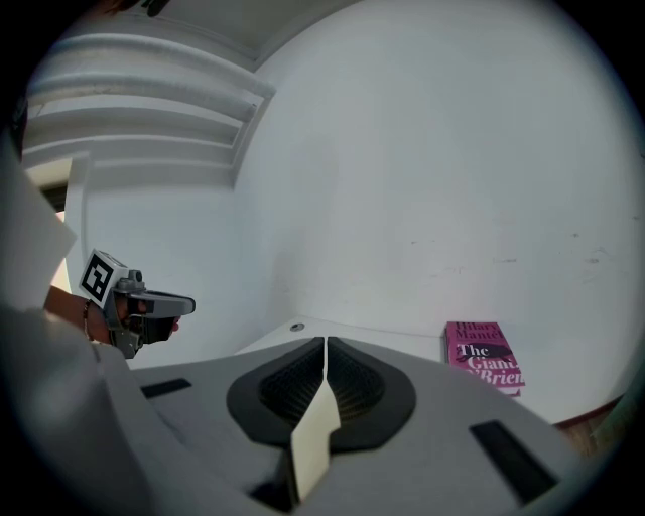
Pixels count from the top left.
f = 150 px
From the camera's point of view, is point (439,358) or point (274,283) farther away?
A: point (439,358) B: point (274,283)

B

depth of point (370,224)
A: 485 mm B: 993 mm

A

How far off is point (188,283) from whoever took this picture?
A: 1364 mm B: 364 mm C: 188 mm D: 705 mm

D

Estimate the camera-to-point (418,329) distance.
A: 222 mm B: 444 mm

B

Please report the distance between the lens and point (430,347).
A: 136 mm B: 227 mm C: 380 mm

C

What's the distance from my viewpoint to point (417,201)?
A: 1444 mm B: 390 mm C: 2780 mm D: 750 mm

B

